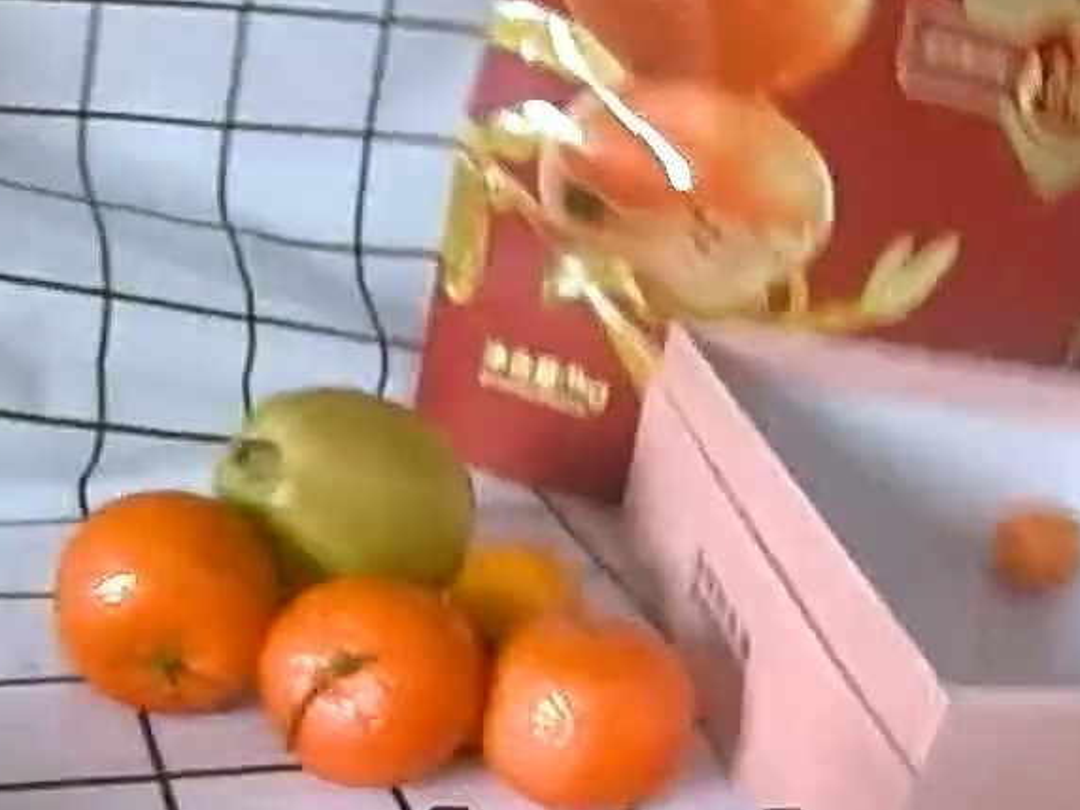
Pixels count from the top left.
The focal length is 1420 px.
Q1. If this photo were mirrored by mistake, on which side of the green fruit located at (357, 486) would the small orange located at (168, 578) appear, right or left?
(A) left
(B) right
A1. (B)

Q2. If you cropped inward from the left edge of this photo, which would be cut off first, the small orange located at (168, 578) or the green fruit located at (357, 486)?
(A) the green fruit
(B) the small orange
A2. (B)

